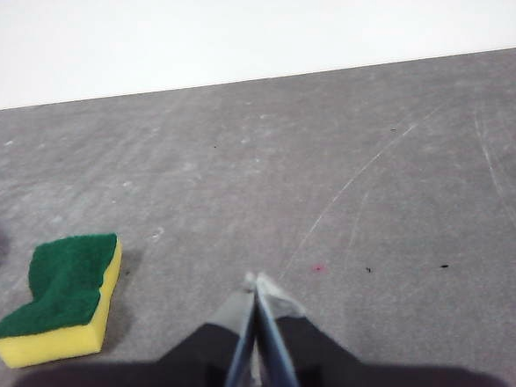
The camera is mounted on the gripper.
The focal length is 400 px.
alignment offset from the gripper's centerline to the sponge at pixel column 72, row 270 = 0.135 m left; 0.075 m down
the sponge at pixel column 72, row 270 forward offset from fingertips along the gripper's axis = 0.141 m
